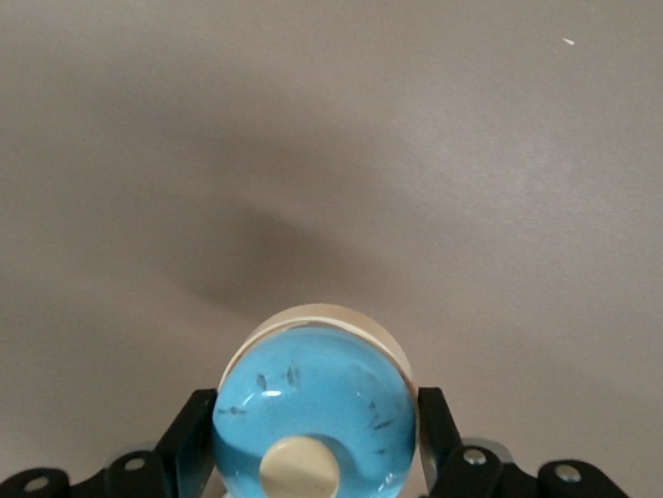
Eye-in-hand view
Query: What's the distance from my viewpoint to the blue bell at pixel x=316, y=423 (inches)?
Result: Roughly 4.8 inches from the viewpoint.
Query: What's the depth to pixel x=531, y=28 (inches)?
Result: I'd estimate 10.1 inches.
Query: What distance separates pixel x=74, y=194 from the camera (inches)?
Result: It's 11.9 inches away.
